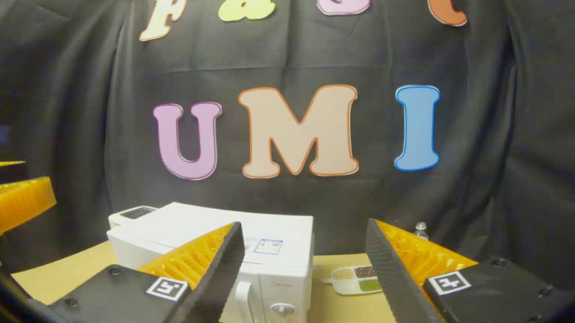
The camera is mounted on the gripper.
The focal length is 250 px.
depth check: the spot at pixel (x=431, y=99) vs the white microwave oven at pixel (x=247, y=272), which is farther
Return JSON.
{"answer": "spot at pixel (x=431, y=99)"}
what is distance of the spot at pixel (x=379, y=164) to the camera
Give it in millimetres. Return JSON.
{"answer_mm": 732}
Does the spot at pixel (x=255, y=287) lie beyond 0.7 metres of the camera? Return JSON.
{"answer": false}
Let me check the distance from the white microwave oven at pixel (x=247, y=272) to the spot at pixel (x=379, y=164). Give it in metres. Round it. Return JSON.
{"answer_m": 0.55}
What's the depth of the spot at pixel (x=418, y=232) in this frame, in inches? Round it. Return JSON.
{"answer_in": 25}
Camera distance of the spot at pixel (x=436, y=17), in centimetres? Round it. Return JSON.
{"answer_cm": 60}
